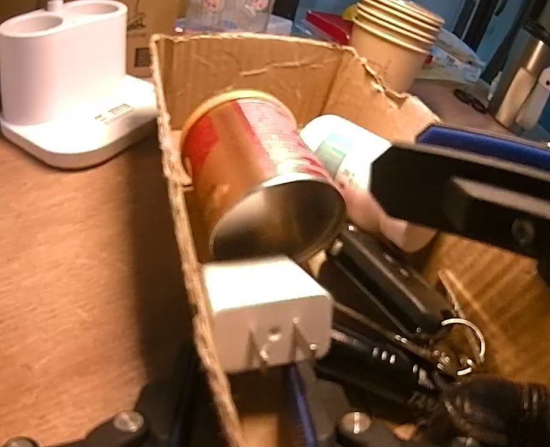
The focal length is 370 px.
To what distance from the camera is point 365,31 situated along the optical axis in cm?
26.2

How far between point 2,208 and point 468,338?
21.9 centimetres

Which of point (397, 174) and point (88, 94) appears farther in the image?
point (88, 94)

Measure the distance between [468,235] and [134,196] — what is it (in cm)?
15.3

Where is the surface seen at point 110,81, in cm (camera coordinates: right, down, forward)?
(-10.6, -9.7, 21.4)

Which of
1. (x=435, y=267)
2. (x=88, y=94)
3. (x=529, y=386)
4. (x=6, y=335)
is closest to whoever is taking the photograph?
(x=529, y=386)

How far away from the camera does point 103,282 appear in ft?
0.447

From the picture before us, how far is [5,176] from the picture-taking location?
161 mm

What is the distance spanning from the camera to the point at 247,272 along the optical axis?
0.386 feet

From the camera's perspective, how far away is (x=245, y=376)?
0.126m

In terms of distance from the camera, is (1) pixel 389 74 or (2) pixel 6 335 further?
(1) pixel 389 74

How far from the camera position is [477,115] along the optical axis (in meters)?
0.447

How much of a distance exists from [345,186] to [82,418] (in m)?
0.140

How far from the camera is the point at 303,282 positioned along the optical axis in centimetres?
10.9

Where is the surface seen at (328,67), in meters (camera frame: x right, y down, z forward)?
(0.037, -0.102, 0.224)

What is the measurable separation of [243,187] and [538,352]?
130 mm

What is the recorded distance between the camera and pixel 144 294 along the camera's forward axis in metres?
0.138

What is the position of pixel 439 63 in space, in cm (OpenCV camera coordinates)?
(28.0, -27.2, 53.3)

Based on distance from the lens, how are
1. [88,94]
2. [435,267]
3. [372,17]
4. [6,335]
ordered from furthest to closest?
1. [372,17]
2. [88,94]
3. [435,267]
4. [6,335]

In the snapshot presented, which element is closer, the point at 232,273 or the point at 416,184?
the point at 416,184

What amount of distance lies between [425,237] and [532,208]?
0.101m

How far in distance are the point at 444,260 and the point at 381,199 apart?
96 millimetres

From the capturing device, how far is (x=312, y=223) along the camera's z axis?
0.134 m
